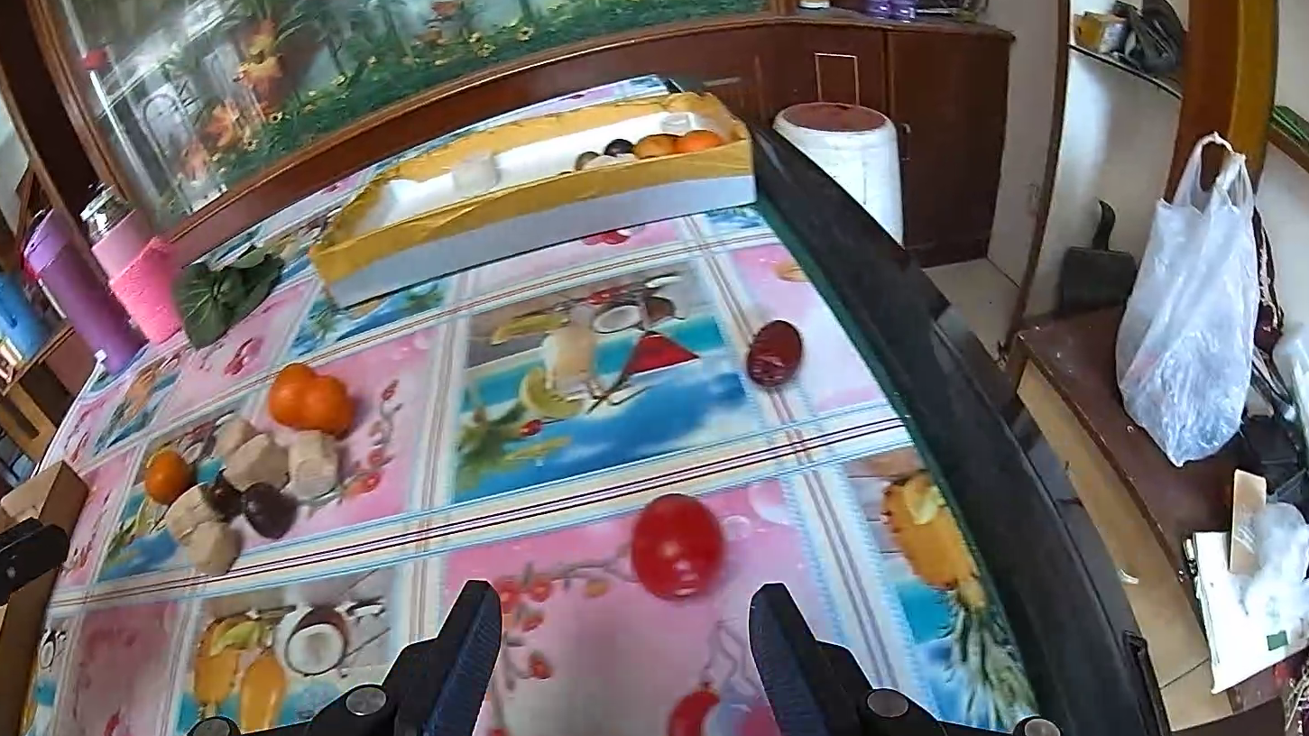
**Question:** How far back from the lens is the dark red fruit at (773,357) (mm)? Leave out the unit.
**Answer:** 202

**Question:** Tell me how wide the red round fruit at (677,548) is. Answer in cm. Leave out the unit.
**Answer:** 2.7

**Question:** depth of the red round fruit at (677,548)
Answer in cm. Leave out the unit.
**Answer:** 15.1

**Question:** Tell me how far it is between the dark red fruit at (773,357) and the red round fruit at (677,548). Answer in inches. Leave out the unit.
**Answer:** 3.5

